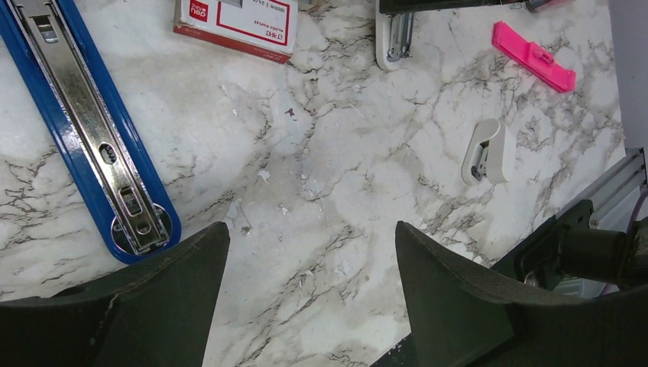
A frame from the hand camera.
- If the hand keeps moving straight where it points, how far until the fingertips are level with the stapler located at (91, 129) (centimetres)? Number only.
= 3.2
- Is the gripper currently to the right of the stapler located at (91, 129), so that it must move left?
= yes
